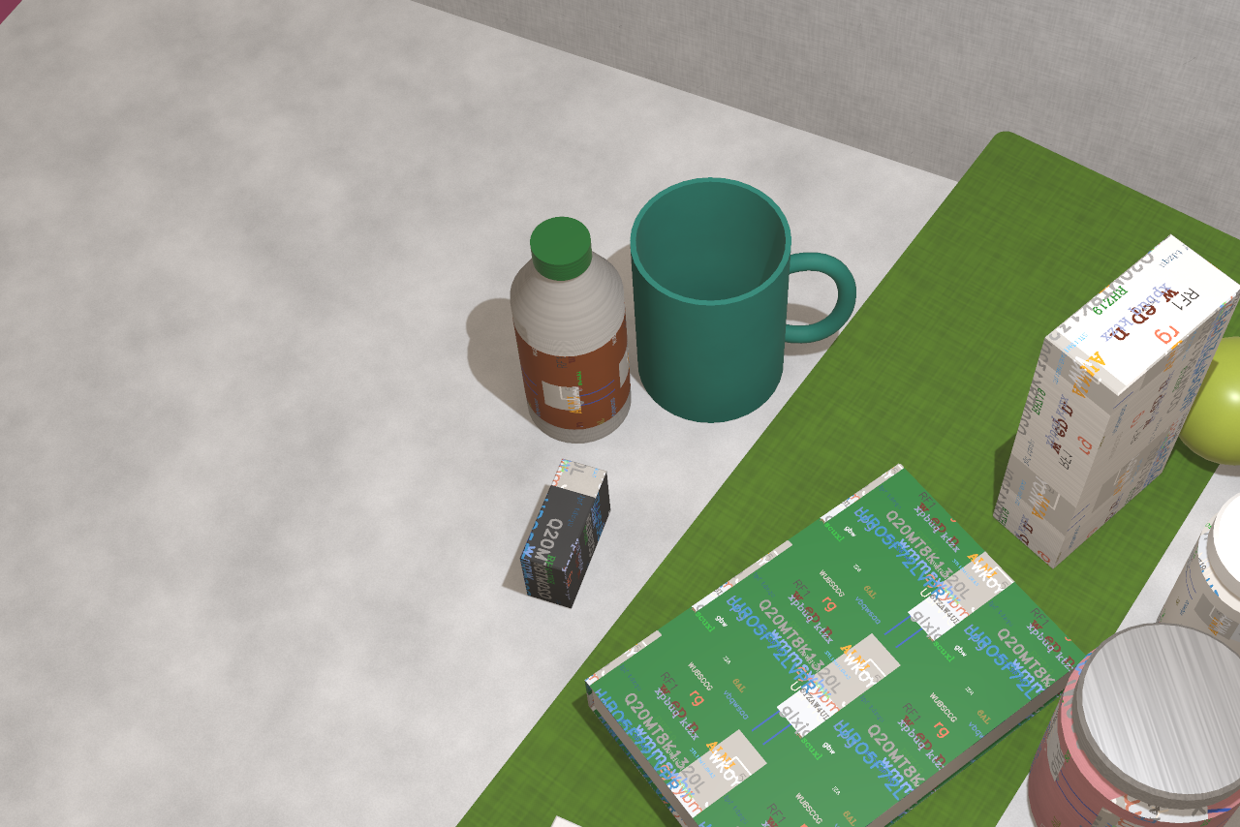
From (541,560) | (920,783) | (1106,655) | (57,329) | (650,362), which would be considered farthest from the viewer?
(57,329)

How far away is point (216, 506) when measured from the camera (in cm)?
93.6

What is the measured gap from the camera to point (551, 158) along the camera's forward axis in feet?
3.471

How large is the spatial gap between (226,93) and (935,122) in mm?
563

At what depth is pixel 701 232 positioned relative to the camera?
93.5cm

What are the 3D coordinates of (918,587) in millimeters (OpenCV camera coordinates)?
(149, 87, 855)

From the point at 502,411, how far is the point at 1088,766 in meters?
0.383

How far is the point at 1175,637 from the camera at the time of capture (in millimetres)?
744

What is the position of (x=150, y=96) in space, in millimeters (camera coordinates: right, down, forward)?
(-302, -204, 1101)

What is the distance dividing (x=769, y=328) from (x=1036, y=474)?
6.13 inches

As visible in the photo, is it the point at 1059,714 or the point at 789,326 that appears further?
the point at 789,326

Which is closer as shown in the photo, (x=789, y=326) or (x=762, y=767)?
(x=762, y=767)

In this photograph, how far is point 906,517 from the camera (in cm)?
87.6

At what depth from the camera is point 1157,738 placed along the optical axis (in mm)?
720

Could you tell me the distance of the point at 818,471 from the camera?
93.1cm

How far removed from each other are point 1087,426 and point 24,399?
0.589 metres

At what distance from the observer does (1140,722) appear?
72.4cm
